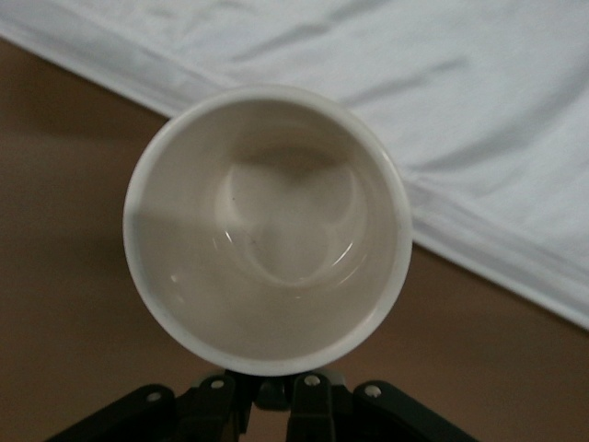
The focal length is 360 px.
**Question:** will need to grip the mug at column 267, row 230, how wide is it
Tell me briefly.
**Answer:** About 0.094 meters, judging by the image.

